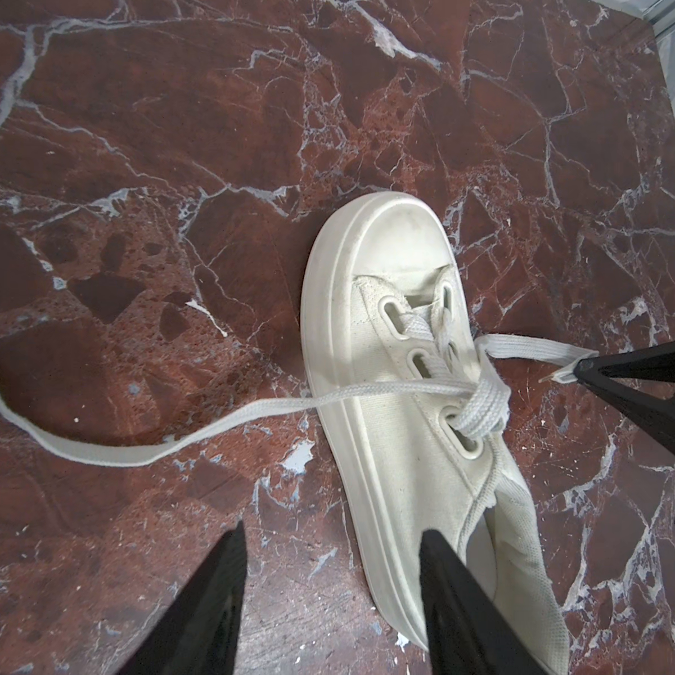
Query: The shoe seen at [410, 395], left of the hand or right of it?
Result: Right
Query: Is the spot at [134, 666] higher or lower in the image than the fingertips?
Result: Lower
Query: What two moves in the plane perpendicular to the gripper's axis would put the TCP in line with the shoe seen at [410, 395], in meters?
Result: 0.041 meters right / 0.021 meters down
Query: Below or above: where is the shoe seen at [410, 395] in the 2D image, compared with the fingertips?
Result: Above
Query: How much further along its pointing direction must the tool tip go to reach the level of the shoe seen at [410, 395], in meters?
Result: 0.093 meters
